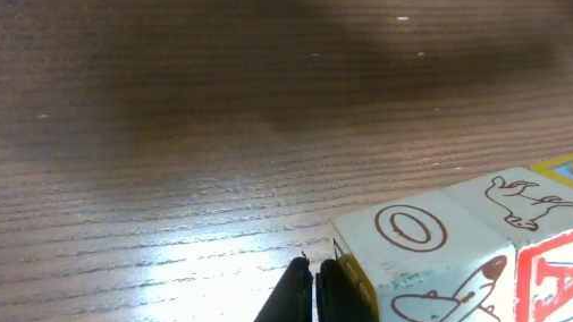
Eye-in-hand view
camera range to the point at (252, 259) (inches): 6
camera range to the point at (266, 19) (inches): 6
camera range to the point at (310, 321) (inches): 3
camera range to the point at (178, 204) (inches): 6
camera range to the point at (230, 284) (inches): 6
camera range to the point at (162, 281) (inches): 6
